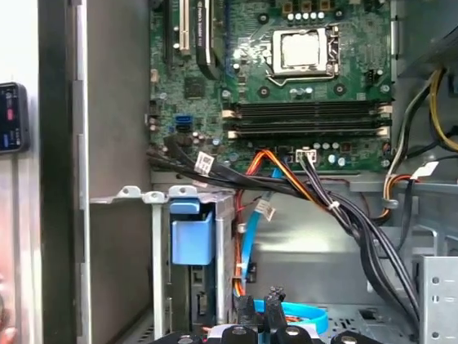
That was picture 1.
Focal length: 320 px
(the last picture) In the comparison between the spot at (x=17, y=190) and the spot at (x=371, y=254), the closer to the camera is the spot at (x=371, y=254).
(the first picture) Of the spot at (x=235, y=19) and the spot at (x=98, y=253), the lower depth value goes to the spot at (x=98, y=253).
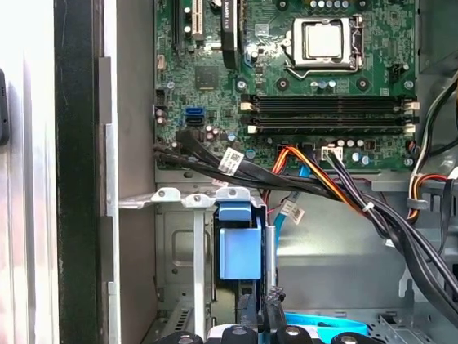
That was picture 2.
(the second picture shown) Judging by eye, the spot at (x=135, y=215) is 10.2 inches from the camera.
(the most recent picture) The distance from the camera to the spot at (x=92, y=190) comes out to 5.9 inches.
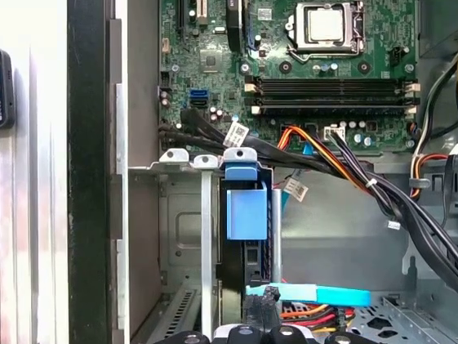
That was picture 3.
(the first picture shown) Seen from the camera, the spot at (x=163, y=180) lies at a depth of 13.9 inches.
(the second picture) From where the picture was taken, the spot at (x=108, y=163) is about 6.2 inches away.
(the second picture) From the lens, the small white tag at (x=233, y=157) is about 9.2 inches away.
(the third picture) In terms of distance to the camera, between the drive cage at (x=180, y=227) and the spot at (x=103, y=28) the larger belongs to the drive cage at (x=180, y=227).
